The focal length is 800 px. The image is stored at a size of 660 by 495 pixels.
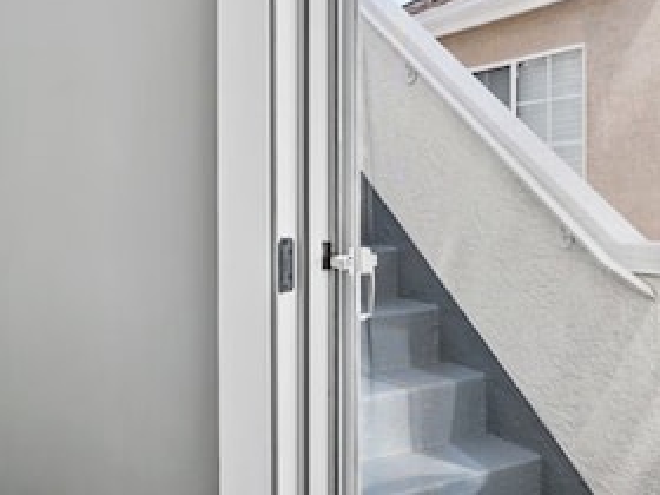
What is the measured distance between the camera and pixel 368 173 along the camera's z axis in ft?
5.63

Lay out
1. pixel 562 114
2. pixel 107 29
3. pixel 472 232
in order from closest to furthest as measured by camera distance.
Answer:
pixel 562 114
pixel 472 232
pixel 107 29

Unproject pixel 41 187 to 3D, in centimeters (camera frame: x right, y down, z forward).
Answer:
(-65, -14, 179)

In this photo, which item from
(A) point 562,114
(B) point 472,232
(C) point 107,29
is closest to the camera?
(A) point 562,114

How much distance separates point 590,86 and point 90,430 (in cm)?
129

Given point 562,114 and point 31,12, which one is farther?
point 31,12

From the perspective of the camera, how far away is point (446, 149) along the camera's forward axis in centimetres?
154

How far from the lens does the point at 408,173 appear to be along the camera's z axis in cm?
163

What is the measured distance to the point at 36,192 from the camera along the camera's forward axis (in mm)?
1790

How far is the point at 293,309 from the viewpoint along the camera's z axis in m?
1.69

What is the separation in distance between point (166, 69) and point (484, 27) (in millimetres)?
697

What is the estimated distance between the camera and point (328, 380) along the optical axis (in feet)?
5.68

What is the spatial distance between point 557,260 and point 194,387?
33.7 inches

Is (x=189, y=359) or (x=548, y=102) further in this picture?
(x=189, y=359)

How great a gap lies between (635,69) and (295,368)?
3.04ft

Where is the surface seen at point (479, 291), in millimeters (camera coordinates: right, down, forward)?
(275, 79, 1473)

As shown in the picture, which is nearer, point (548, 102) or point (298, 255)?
point (548, 102)

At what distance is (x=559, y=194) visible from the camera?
4.12ft

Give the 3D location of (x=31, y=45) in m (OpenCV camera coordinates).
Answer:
(-0.67, -0.45, 1.77)

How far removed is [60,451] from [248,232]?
0.69 m

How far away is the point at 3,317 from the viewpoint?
182 centimetres

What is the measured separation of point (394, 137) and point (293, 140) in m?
0.21

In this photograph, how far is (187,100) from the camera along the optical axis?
1705 millimetres
